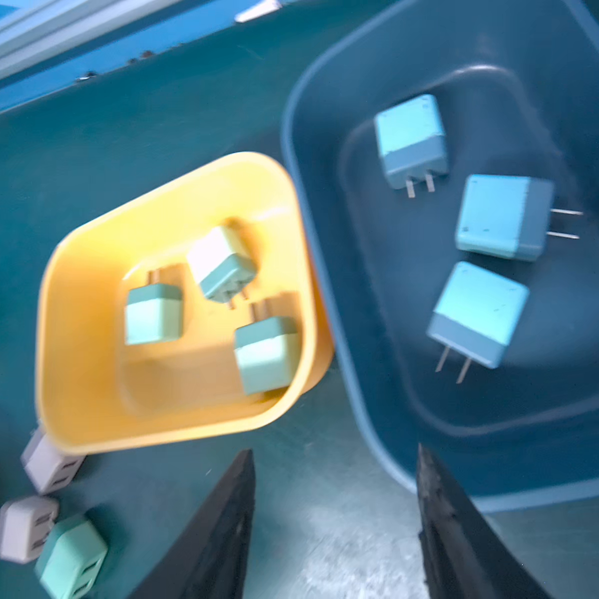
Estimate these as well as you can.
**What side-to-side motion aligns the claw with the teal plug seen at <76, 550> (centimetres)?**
21.5 centimetres to the left

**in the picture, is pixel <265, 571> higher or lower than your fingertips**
lower

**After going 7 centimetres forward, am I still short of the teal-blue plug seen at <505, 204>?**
yes

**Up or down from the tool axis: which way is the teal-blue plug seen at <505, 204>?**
up

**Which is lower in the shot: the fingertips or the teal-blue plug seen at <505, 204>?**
the fingertips

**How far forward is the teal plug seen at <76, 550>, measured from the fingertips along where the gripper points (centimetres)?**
9.5 centimetres

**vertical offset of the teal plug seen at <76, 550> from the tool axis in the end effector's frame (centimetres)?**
22.3 centimetres down

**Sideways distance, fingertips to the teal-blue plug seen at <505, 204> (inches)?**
3.8 inches to the right

